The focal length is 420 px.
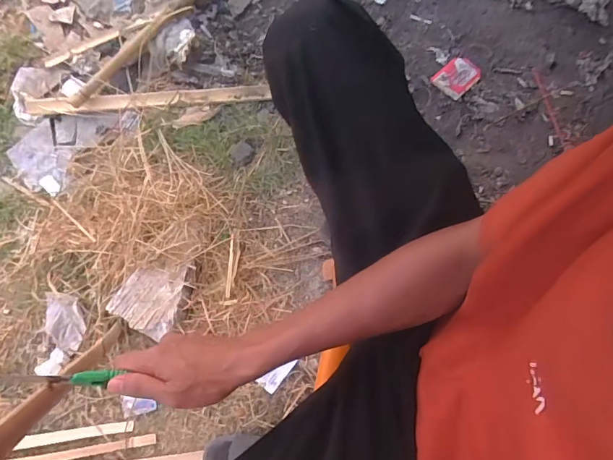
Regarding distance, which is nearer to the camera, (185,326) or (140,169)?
(185,326)

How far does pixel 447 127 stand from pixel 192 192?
1.854ft

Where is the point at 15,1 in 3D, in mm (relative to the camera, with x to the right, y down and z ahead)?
(-722, -566, 1051)

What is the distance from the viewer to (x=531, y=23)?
39.96 inches

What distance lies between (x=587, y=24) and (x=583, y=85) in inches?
6.83

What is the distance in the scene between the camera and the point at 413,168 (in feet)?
1.48

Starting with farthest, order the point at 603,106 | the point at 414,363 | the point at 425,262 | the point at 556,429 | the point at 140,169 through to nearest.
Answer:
the point at 603,106
the point at 140,169
the point at 414,363
the point at 425,262
the point at 556,429

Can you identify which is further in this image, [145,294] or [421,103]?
[421,103]

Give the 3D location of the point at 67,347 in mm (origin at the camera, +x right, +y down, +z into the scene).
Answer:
(-448, 220, 794)

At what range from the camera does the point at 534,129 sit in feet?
3.11

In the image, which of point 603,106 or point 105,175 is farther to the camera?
point 603,106

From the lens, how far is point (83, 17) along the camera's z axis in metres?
1.05

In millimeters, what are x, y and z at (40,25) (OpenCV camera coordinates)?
(-649, -499, 1034)

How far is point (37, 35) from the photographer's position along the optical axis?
102.1 cm

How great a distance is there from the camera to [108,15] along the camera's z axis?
106.9 cm

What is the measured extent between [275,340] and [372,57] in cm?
30.8

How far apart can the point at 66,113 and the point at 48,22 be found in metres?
0.28

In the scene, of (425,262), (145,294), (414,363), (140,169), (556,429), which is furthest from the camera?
(140,169)

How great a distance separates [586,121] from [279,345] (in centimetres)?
91.9

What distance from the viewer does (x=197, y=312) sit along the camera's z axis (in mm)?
786

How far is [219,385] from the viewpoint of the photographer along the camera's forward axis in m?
0.38

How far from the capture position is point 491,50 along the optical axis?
3.241ft

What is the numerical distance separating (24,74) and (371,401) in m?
1.06
